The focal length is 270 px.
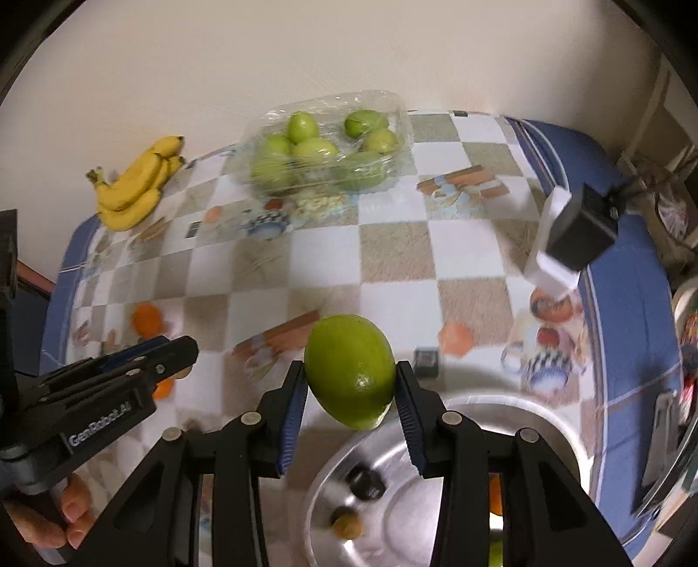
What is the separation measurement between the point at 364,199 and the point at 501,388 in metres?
0.22

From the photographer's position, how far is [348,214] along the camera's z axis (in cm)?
26.0

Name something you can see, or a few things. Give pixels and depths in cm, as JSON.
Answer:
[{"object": "large green fruit", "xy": [349, 371], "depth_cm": 10.1}, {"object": "steel bowl", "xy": [408, 512], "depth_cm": 16.3}, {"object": "white-and-black box", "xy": [572, 235], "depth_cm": 14.0}]

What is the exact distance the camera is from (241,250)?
0.885 ft

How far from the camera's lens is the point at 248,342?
9.30 inches

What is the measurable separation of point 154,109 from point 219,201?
222mm

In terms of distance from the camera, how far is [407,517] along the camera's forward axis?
16.2cm

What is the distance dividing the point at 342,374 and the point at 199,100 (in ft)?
1.39

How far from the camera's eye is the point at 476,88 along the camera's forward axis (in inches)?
9.80

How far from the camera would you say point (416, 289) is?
0.22 metres

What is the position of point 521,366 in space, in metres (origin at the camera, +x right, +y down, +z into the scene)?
(0.145, 0.056, 0.185)

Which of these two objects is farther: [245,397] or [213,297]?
[213,297]

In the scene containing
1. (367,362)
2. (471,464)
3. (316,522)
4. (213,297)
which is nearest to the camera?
(471,464)

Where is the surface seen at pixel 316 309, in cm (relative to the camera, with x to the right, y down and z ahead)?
(-2.7, 0.8, 23.4)

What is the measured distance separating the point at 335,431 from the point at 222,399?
112mm

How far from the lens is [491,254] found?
0.22 metres

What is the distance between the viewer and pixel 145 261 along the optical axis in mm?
305

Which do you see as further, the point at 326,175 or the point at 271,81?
the point at 271,81
